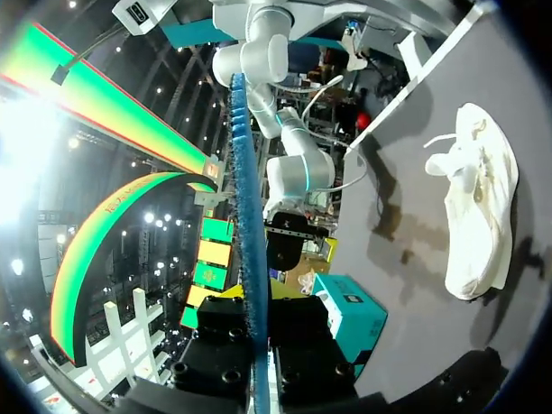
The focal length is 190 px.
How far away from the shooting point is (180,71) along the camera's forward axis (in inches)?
174.69

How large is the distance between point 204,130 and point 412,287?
7.509m

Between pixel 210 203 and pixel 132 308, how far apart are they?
4.938 meters

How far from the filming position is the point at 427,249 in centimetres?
30.3

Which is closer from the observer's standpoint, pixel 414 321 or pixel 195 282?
pixel 414 321

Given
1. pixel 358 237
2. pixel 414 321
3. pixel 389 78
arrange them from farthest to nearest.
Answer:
pixel 389 78
pixel 358 237
pixel 414 321

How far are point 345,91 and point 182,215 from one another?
632.3 centimetres

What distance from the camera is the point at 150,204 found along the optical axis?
481.3 centimetres

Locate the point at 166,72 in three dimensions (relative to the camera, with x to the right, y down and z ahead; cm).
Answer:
(-323.0, -404.7, 393.1)

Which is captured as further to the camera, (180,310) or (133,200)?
(180,310)

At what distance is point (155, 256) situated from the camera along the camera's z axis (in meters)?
5.259

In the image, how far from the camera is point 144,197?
411.0 centimetres

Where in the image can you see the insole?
(246, 220)

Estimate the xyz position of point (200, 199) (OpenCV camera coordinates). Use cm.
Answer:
(-293.3, -28.6, 705.2)

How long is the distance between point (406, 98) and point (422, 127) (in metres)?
0.138

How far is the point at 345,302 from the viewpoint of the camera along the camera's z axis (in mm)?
461

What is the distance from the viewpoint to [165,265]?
5.744m

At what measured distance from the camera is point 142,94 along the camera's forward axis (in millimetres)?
3509
